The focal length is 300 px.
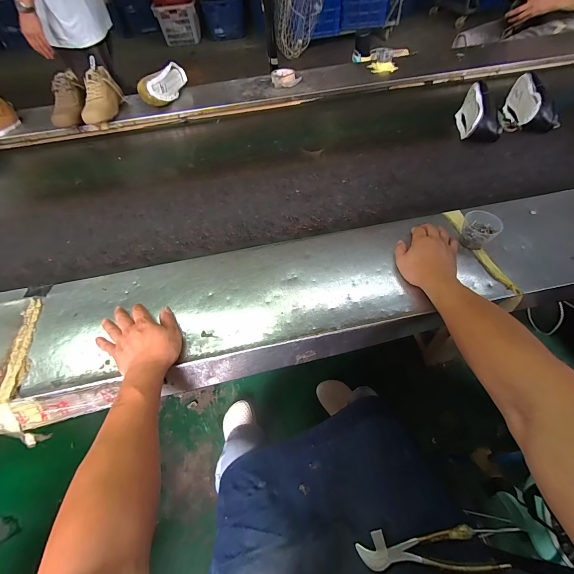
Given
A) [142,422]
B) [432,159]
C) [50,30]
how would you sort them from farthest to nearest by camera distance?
[50,30], [432,159], [142,422]

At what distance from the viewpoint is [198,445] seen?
1049mm

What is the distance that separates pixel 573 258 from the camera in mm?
537

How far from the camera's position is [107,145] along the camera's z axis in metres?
1.05

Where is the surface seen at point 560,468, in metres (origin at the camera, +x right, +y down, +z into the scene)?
(0.220, 0.146, 0.233)

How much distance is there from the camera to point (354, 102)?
1025mm

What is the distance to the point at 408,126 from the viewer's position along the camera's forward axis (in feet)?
2.99

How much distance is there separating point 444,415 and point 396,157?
97.6cm

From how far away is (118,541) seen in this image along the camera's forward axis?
10.71 inches

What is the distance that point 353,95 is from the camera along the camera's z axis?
104.3 cm

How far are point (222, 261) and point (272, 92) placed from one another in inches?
31.69

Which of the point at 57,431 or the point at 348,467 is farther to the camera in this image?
the point at 57,431

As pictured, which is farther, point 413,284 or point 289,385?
point 289,385

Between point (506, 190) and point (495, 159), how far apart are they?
0.594ft

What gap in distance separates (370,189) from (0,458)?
146.1cm

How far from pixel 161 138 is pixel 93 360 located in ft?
2.74

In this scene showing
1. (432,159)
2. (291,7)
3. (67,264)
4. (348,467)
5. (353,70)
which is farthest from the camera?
(353,70)

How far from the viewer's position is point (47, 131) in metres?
1.05

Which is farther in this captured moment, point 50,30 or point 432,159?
point 50,30

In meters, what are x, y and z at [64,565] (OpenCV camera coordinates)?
(-0.179, 0.223, 0.247)

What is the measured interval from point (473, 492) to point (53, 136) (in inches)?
76.11

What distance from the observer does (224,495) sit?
51.4 centimetres

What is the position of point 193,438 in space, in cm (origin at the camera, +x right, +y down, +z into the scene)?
(-32.6, 53.0, 106.2)
